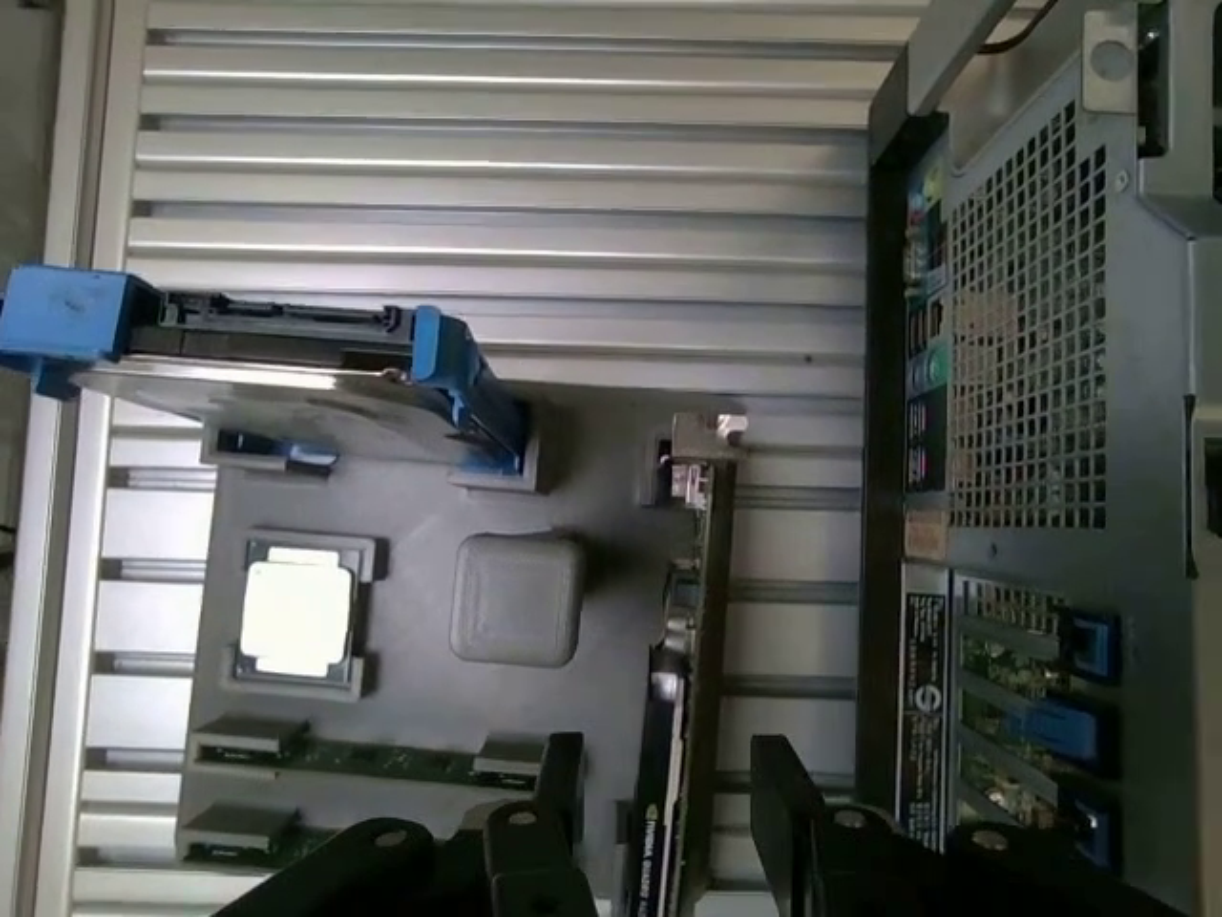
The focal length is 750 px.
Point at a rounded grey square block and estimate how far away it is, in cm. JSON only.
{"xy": [518, 595], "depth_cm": 16.8}
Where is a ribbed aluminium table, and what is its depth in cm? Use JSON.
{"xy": [499, 153], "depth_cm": 32.8}
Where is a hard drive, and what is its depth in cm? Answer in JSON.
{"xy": [268, 373], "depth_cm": 16.7}
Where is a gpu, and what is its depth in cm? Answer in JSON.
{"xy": [697, 575], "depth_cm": 23.8}
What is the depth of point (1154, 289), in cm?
16.2
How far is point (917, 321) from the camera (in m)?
0.287
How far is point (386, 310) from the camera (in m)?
0.162
